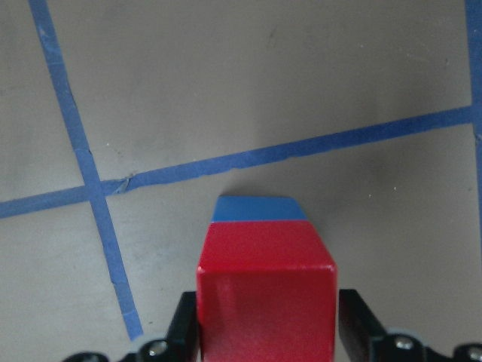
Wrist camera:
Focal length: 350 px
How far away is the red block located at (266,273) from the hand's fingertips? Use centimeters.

Around 4.8 cm, I'd say.

